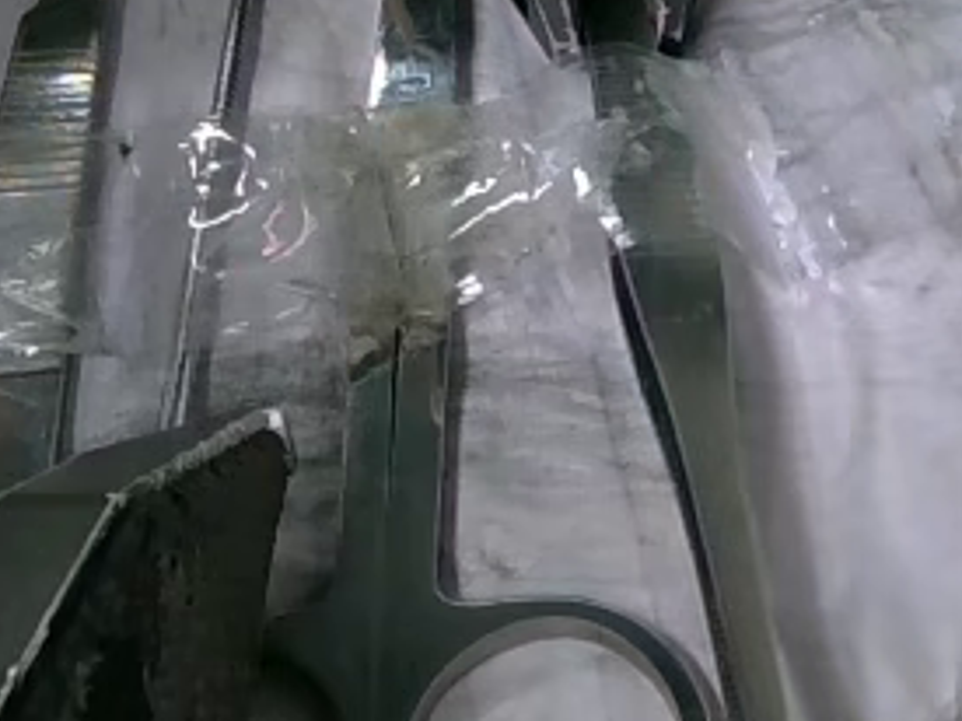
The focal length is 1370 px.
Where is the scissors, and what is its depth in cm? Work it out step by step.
Pixel: (390, 635)
Endpoints: (313, 606), (705, 697)
Apparent size = sqrt((705 - 313)**2 + (697 - 606)**2) = 402 px
True size ~ 3.0 cm
Distance from the camera = focal length * true size / apparent size = 1370 * 3.0 / 402 = 10.2 cm
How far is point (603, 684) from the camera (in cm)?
9.8
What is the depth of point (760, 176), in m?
0.132
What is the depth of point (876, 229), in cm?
12.6
